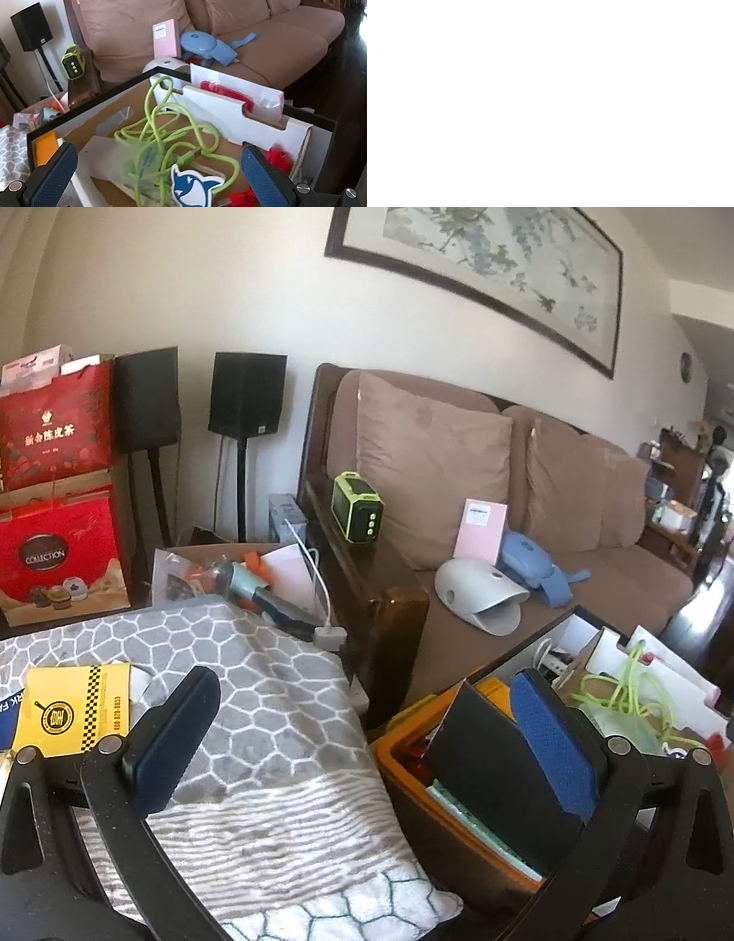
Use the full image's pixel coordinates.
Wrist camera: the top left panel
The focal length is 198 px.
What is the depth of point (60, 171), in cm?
8.1
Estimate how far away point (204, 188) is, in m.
0.162
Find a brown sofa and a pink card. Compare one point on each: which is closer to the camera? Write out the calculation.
Brown sofa: at (228, 18), depth: about 106.6 cm
Pink card: at (166, 36), depth: about 83.4 cm
Comparison: 83.4 < 106.6
Answer: pink card
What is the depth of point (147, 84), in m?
0.321
